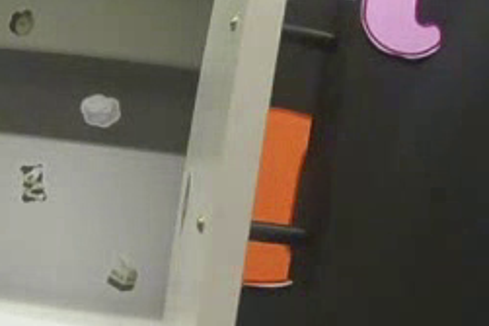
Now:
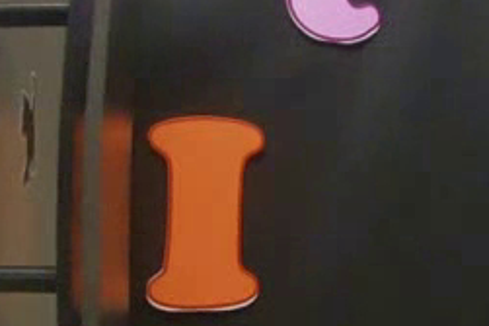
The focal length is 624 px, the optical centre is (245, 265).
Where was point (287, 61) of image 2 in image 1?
[354, 67]
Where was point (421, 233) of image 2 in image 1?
[452, 239]
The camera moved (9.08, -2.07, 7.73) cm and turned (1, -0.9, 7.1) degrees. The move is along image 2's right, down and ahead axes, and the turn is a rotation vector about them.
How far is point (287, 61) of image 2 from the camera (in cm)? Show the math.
Same point in image 1: (354, 67)
Lens distortion: too large to triangulate
Estimated depth ≈ 95.3 cm
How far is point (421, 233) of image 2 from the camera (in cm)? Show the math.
Same point in image 1: (452, 239)
Lens distortion: too large to triangulate
Estimated depth ≈ 100.7 cm
